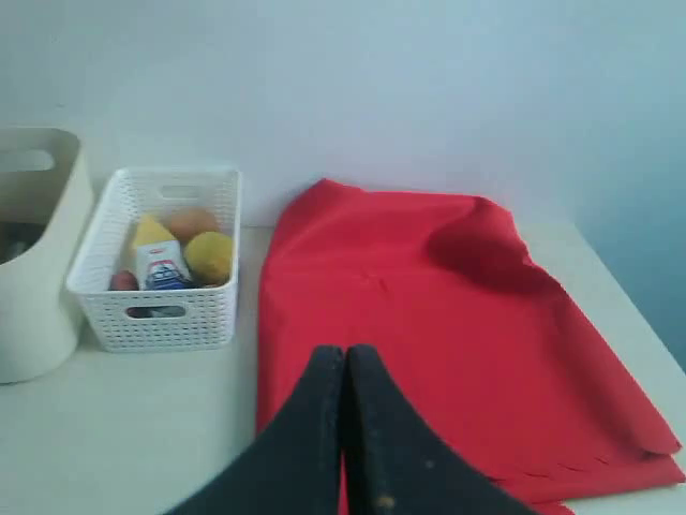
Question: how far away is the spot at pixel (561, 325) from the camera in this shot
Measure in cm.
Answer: That's 55.1 cm.

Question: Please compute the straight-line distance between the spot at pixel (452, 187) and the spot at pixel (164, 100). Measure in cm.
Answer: My estimate is 35.8 cm.

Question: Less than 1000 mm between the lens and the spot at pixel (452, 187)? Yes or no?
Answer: Yes.

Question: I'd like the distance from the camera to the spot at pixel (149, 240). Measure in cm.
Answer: Close to 59.0 cm.

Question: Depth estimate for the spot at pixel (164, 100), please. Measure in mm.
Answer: Depth: 566 mm.

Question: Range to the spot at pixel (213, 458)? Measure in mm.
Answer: Around 439 mm.

